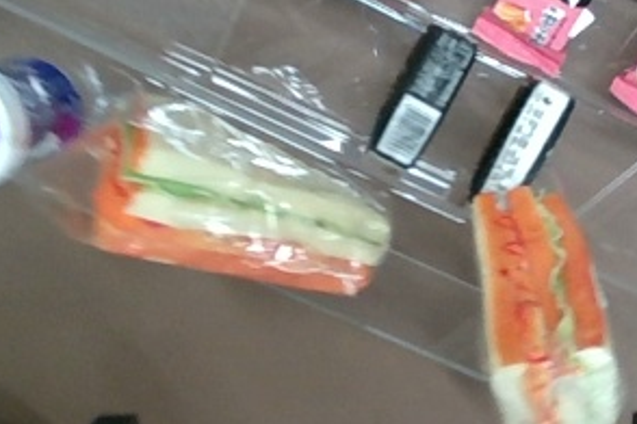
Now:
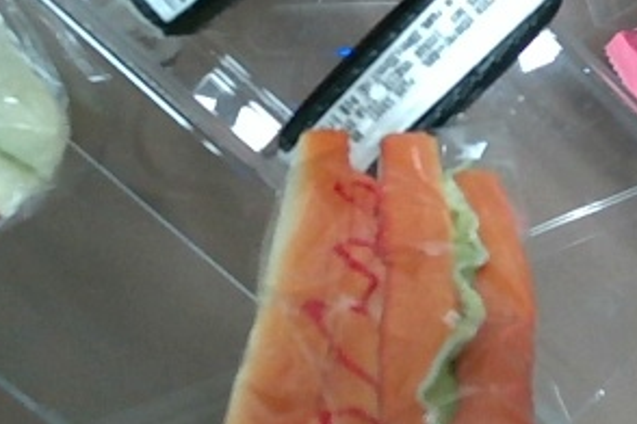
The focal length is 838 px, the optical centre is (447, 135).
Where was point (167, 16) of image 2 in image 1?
[407, 162]
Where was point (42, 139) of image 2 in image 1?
[385, 233]
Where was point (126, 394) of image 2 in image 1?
[402, 353]
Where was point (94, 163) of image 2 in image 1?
hidden
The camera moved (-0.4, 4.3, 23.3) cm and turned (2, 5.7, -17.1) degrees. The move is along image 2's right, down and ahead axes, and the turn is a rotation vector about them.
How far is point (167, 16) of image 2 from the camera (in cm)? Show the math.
In image 1: (407, 162)
Lens distortion: small
With the camera's turn undone = (407, 162) rotated by (-2, -5.7, 17.1) degrees = (313, 166)
Disparity in y = 166 - 16 = 150 px
Pixels from centre = 166 - 135 = 31 px
Depth = (focal length * move down - pixels from centre * move ahead) / disparity = (838 * 4.3 - 31 * 23.3) / 150 = (3603.4 - 722.3) / 150 = 2881.1 / 150 = 19.2 cm
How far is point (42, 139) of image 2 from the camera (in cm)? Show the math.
In image 1: (385, 233)
Lens distortion: small
With the camera's turn undone = (385, 233) rotated by (-2, -5.7, 17.1) degrees = (270, 228)
Disparity in x = 270 - 42 = 228 px
Pixels from centre = 270 - 447 = -177 px
Depth = (focal length * move right - pixels from centre * move ahead) / disparity = (838 * (-0.4) - (-177) * 23.3) / 228 = (-335.2 - (-4124.1)) / 228 = 3788.9 / 228 = 16.6 cm
